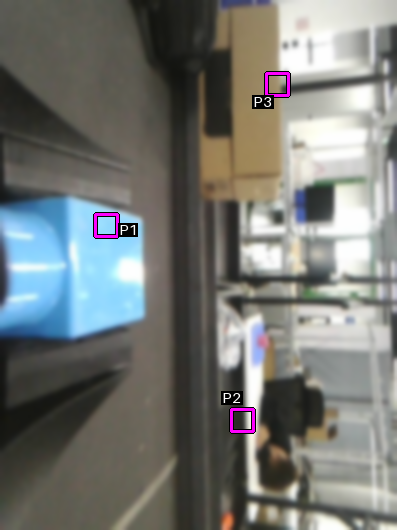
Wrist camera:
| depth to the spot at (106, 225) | 3.6 in. |
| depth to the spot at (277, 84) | 41.5 in. |
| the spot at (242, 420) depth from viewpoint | 76.9 in. |
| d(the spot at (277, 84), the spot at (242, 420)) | 59.2 in. |
